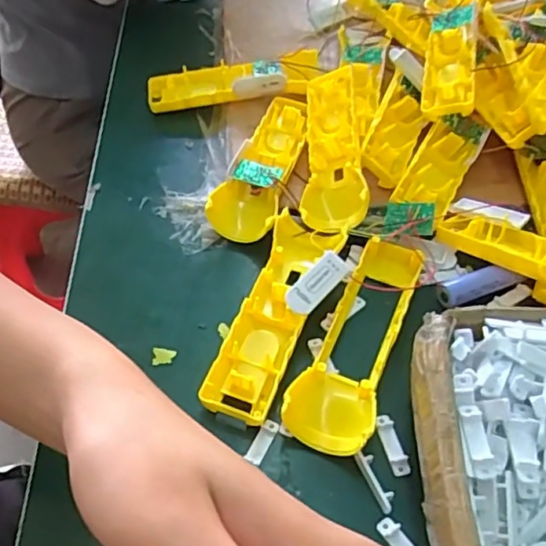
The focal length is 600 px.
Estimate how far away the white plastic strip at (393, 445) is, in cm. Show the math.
Edge pixels: (380, 415), (405, 476)
Real size ≈ 3.9 cm
Apparent size = √((405 − 380)² + (476 − 415)²) = 66 px
Distance from the camera = focal length × real size / apparent size = 600 × 3.9 / 66 = 35.5 cm
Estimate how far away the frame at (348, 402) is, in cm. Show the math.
Edge pixels: (380, 240), (317, 451)
Real size ≈ 14.5 cm
Apparent size = √((380 − 317)² + (451 − 240)²) = 220 px
Distance from the camera = focal length × real size / apparent size = 600 × 14.5 / 220 = 39.5 cm
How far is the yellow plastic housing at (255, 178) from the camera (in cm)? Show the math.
Edge pixels: (305, 105), (219, 234)
Real size ≈ 12.8 cm
Apparent size = √((305 − 219)² + (234 − 105)²) = 155 px
Distance from the camera = focal length × real size / apparent size = 600 × 12.8 / 155 = 49.5 cm
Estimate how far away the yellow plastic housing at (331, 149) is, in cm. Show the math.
Edge pixels: (340, 67), (334, 233)
Real size ≈ 13.3 cm
Apparent size = √((340 − 334)² + (233 − 67)²) = 166 px
Distance from the camera = focal length × real size / apparent size = 600 × 13.3 / 166 = 48.1 cm
